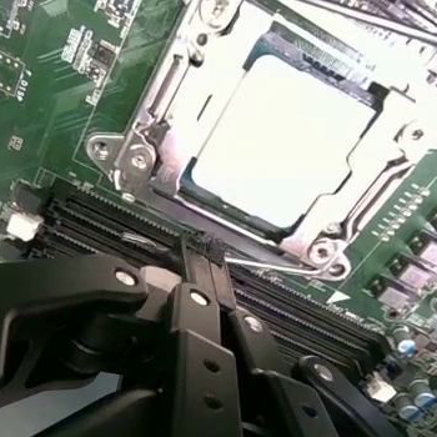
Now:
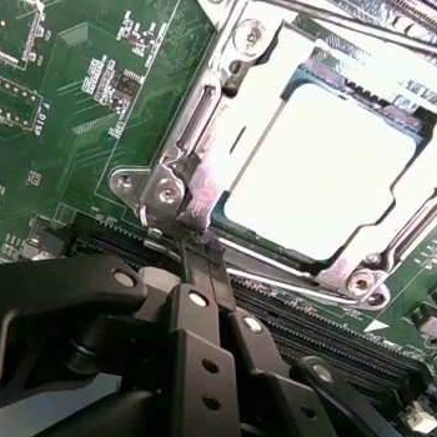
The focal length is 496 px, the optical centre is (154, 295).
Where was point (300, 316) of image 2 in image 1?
[266, 285]
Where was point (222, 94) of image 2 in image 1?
[190, 63]
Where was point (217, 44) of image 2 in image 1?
[185, 16]
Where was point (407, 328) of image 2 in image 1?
[367, 301]
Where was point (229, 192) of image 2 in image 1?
[196, 159]
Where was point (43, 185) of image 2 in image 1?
[24, 149]
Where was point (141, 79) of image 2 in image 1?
[116, 49]
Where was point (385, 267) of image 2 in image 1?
[344, 237]
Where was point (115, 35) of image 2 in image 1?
[92, 7]
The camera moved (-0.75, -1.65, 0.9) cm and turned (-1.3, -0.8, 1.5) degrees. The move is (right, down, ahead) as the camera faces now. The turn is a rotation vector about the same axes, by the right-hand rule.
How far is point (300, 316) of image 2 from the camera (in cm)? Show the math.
Match in image 1: (266, 285)
Lens distortion: small
Corrected for the turn = (266, 285) rotated by (1.3, 0.8, -1.5) degrees = (273, 271)
Parallax in y = 271 - 316 = -45 px
Pixels from centre = 271 - 295 = -24 px
Depth = (focal length × move down - pixels from centre × move ahead) / parallax = (496 × (-1.65) - (-24) × 0.9) / (-45) = (-818.4 - (-21.6)) / (-45) = -796.8 / (-45) = 17.7 cm
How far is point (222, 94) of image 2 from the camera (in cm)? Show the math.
Match in image 1: (190, 63)
Lens distortion: small
Corrected for the turn = (190, 63) rotated by (1.3, 0.8, -1.5) degrees = (191, 48)
Parallax in y = 48 - 94 = -46 px
Pixels from centre = 48 - 295 = -247 px
Depth = (focal length × move down - pixels from centre × move ahead) / parallax = (496 × (-1.65) - (-247) × 0.9) / (-46) = (-818.4 - (-222.3)) / (-46) = -596.1 / (-46) = 13.0 cm
